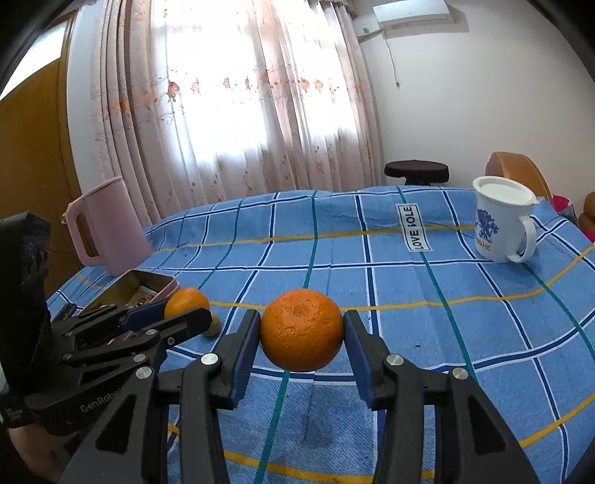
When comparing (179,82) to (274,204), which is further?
(179,82)

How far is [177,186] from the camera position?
39.03 inches

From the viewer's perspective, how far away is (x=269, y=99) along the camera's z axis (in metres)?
1.149

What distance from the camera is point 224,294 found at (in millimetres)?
278

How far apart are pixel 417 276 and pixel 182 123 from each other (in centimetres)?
119.0

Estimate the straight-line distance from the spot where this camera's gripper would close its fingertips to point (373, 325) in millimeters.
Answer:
95

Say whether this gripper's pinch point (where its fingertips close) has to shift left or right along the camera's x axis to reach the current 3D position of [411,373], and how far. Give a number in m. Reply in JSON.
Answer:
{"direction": "right", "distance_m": 0.038}

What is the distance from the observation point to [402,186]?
1.166 feet

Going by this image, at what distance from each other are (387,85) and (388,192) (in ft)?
7.556

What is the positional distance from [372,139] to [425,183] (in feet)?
2.473

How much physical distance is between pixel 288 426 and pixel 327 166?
1774mm

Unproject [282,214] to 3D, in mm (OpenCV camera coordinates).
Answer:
(-30, -73, 394)

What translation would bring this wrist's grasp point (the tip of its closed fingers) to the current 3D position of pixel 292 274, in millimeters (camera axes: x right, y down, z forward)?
(-11, -14, 163)

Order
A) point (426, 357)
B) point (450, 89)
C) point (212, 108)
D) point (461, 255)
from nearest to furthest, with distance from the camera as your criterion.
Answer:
point (426, 357) → point (461, 255) → point (212, 108) → point (450, 89)

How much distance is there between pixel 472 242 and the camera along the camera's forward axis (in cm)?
27.0

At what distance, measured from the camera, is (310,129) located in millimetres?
1485

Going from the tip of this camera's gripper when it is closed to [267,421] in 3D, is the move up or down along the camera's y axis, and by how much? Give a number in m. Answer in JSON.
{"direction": "down", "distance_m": 0.082}

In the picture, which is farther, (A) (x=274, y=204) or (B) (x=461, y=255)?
(A) (x=274, y=204)

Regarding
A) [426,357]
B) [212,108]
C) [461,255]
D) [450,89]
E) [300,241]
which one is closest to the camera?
[426,357]

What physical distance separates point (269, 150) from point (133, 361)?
1.449 metres

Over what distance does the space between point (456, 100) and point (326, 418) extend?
248.9cm

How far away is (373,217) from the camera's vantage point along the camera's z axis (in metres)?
0.336

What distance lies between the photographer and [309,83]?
1364 millimetres

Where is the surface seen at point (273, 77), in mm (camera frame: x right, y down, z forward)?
(-167, -1124, 1110)

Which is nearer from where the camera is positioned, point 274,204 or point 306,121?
point 274,204

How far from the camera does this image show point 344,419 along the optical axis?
12.4 centimetres

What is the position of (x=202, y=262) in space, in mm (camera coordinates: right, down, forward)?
(-172, 11, 376)
